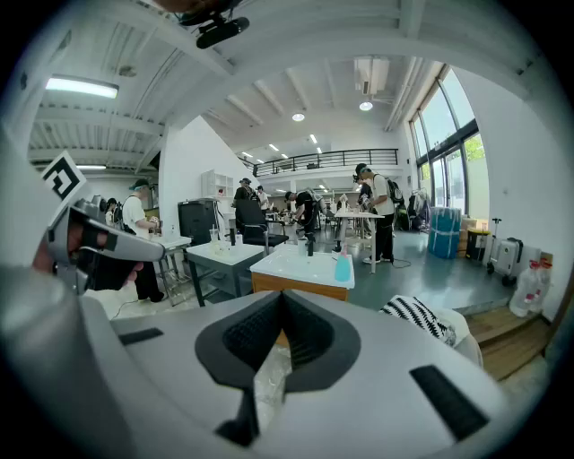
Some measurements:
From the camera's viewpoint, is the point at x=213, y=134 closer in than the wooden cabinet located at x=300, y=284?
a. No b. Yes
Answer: a. No
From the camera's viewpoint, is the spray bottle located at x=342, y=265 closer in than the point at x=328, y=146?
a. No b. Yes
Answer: b. Yes
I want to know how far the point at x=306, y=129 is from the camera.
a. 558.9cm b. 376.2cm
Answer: a. 558.9cm
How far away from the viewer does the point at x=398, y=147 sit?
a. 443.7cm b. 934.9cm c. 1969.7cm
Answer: a. 443.7cm
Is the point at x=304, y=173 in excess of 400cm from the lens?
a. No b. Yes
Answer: b. Yes
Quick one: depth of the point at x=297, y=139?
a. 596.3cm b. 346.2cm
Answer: a. 596.3cm
